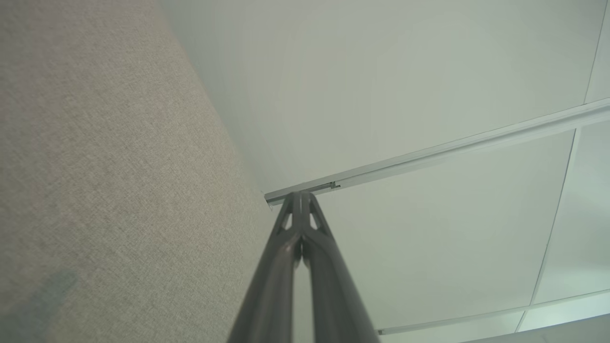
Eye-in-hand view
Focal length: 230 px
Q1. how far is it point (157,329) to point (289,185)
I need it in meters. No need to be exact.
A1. 0.64 meters

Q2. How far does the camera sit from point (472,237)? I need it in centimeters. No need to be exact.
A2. 89 centimeters

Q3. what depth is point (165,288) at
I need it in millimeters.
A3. 190 millimeters

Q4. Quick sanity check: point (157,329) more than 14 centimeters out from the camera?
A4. yep

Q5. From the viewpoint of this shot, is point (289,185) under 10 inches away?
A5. nope

